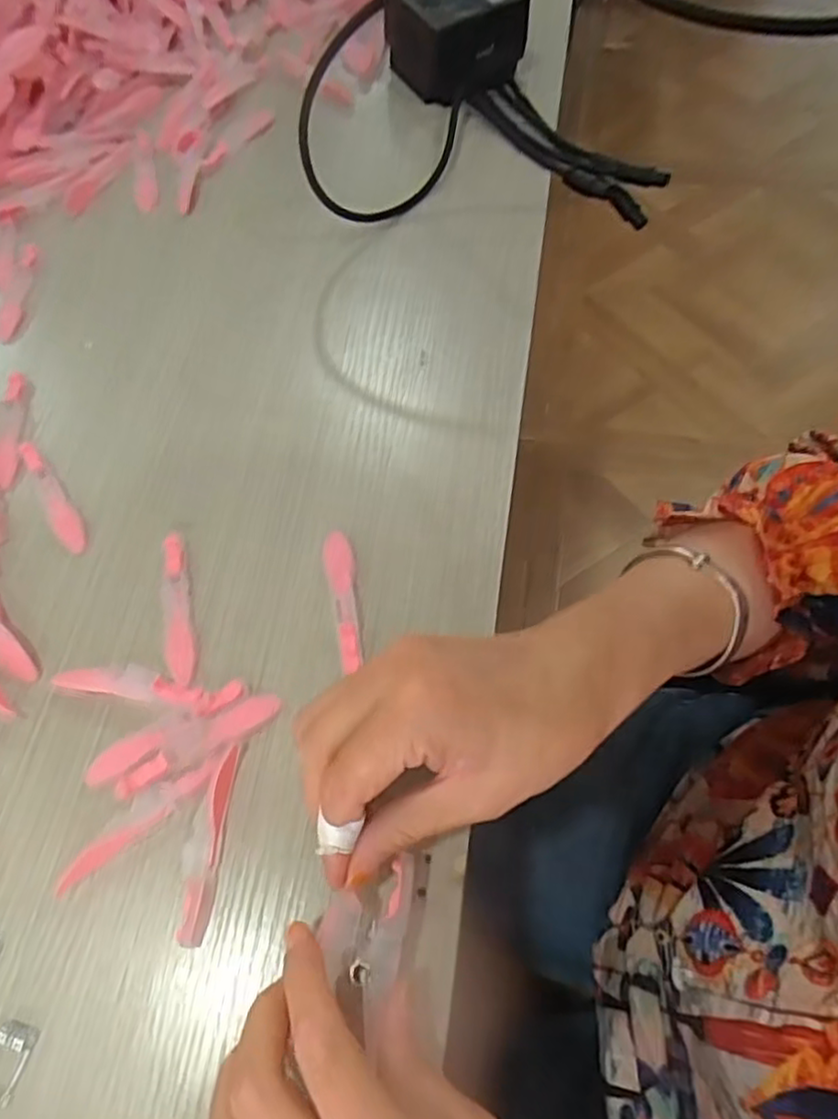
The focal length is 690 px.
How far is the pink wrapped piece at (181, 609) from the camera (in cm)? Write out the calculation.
Edges: (176, 532), (181, 686)
Actual size ≈ 7.5 cm
Apparent size = sqrt((181 - 176)^2 + (686 - 532)^2) = 154 px
Distance from the camera = focal length * actual size / apparent size = 690 * 7.5 / 154 = 33.6 cm
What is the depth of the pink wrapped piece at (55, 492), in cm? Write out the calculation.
Edges: (22, 442), (83, 552)
Actual size ≈ 6.8 cm
Apparent size = sqrt((83 - 22)^2 + (552 - 442)^2) = 126 px
Distance from the camera = focal length * actual size / apparent size = 690 * 6.8 / 126 = 37.2 cm
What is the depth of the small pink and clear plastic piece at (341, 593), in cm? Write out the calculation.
Edges: (333, 532), (358, 668)
Actual size ≈ 6.6 cm
Apparent size = sqrt((358 - 333)^2 + (668 - 532)^2) = 138 px
Distance from the camera = focal length * actual size / apparent size = 690 * 6.6 / 138 = 33.0 cm
